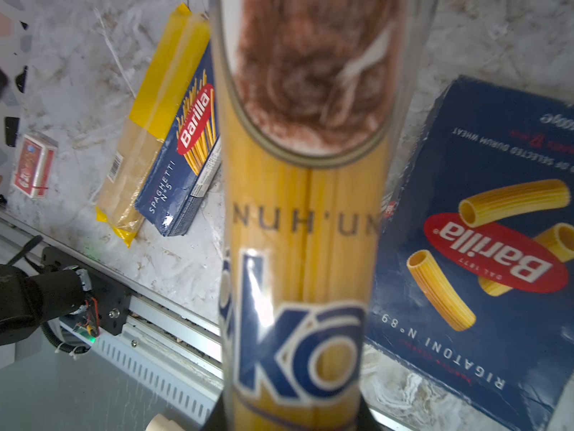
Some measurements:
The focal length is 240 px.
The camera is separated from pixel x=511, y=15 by 21.7 cm.
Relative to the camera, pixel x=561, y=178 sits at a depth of 15.3 cm.
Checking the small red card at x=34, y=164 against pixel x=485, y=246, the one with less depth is pixel x=485, y=246.
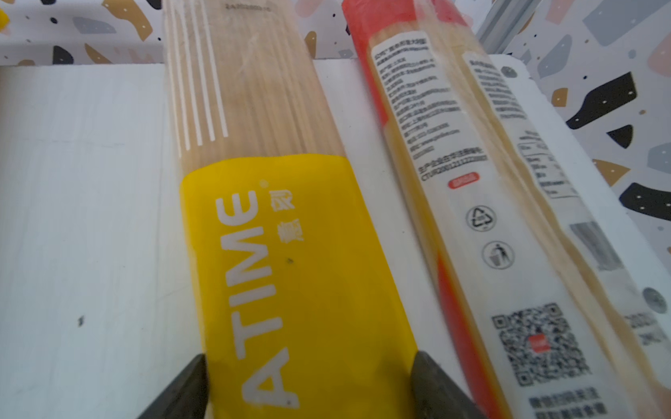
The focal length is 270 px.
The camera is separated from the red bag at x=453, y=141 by 13.8 cm.
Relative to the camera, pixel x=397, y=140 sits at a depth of 15.1 cm.
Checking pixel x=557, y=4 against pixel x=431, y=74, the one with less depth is pixel x=431, y=74.
